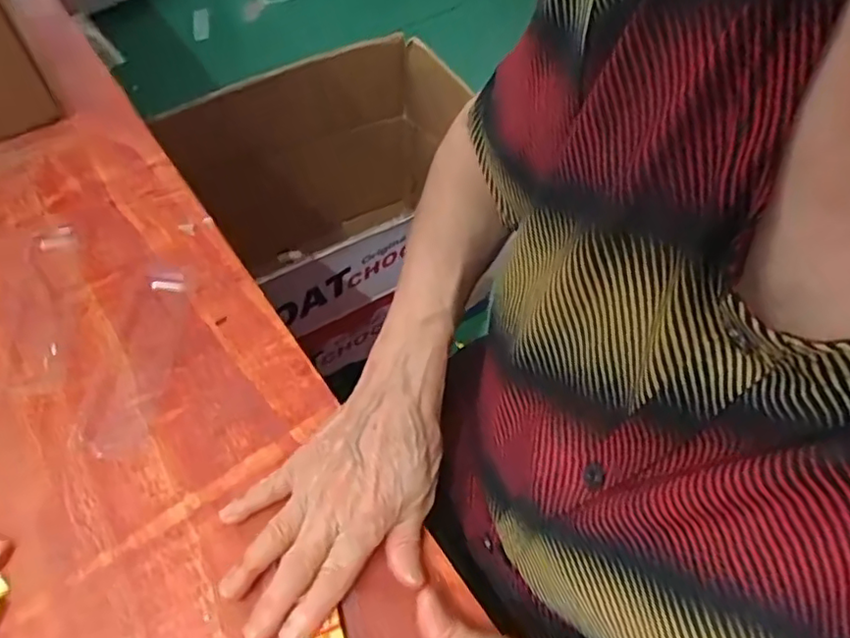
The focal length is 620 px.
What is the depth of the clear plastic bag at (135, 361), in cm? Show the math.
Edge pixels: (164, 262), (107, 458)
Actual span ≈ 13.5 cm
Apparent span = √((164 − 107)² + (458 − 262)²) = 204 px
Distance = focal length × actual span ÷ apparent span = 620 × 13.5 ÷ 204 = 41.0 cm
